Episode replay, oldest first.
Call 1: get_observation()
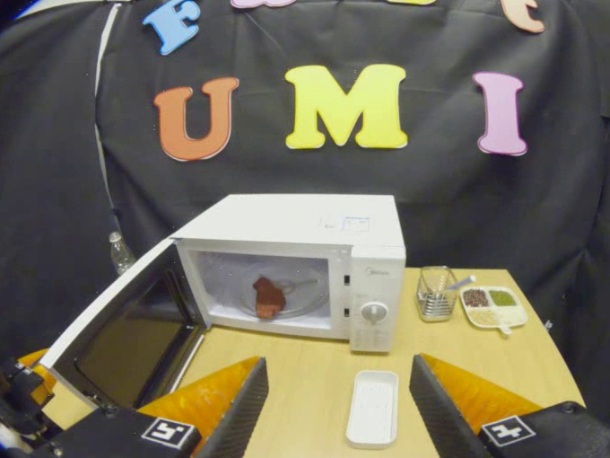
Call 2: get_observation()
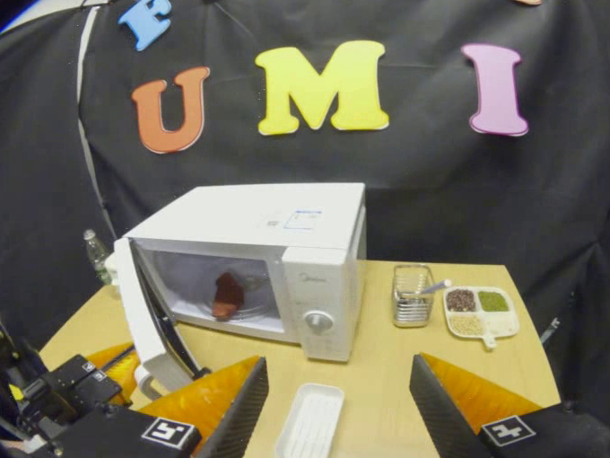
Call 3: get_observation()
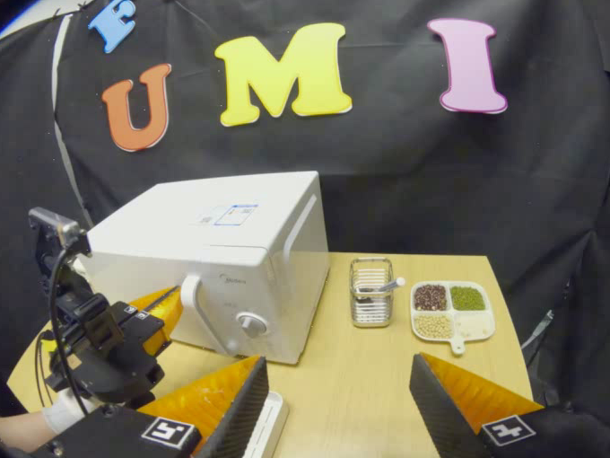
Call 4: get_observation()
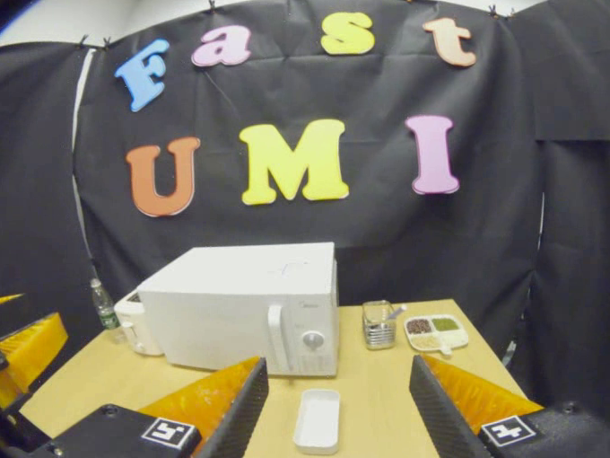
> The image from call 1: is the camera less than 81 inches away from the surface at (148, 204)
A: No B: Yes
B
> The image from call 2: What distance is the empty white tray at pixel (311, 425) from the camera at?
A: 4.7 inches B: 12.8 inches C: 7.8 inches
B
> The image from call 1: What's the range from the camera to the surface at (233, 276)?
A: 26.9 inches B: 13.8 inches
A
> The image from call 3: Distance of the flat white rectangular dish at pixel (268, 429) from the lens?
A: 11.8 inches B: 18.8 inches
A
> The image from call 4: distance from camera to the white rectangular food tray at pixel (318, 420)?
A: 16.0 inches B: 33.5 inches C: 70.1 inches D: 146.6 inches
A
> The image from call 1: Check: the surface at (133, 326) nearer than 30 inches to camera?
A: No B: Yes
B
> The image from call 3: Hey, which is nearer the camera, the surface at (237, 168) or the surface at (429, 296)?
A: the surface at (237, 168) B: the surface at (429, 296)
B
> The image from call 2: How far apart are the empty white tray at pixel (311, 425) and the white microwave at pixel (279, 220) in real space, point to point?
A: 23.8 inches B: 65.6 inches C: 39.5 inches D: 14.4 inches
D
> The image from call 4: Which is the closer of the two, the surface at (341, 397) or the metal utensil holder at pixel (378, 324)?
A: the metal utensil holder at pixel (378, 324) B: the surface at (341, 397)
B
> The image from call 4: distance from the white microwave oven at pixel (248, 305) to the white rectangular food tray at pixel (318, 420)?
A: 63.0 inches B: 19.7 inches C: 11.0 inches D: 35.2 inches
C
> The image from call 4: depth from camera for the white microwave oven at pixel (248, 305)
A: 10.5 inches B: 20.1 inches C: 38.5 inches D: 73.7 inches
B
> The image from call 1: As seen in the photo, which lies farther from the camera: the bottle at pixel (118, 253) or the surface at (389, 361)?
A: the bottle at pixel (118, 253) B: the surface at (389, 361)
A
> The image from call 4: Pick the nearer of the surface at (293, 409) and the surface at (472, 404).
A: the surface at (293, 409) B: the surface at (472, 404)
B
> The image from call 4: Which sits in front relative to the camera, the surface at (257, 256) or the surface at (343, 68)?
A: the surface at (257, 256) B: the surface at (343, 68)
A
